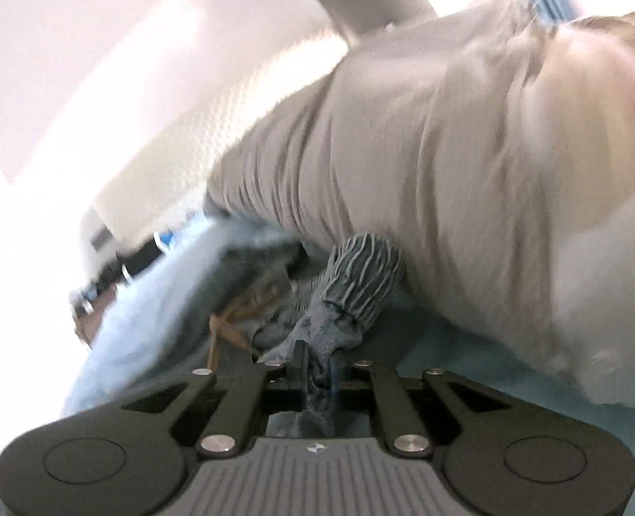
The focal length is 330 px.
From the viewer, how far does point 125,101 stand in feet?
4.835

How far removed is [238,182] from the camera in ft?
2.204

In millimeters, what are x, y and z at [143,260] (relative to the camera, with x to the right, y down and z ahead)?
(-831, 6, 1430)

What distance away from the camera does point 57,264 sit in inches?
63.38

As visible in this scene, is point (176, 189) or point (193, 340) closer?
point (193, 340)

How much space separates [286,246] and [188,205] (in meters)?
1.320

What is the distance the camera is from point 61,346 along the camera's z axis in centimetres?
130.0

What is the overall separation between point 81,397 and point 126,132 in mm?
1471

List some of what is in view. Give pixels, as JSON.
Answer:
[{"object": "grey trousers", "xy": [355, 275]}]

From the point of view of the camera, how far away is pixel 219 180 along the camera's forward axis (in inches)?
31.72

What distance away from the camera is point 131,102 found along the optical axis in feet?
4.865

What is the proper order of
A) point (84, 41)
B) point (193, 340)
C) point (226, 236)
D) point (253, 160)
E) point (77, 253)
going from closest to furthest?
point (193, 340)
point (253, 160)
point (226, 236)
point (84, 41)
point (77, 253)

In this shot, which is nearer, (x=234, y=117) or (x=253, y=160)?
(x=253, y=160)

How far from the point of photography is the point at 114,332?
877mm

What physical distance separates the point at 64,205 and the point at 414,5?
2.325 m

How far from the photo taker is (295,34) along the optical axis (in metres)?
1.527

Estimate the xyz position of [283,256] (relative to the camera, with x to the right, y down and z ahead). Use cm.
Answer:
(-5.3, -0.3, 52.4)

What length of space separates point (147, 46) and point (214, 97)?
0.561 meters
